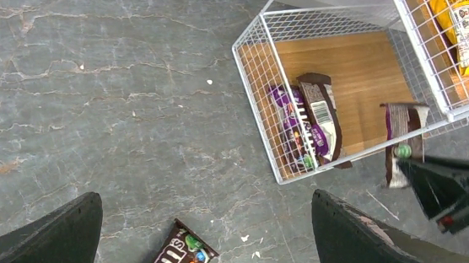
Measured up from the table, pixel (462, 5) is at 11 inches.
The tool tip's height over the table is 10 inches.
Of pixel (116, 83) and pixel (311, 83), pixel (116, 83) is lower.
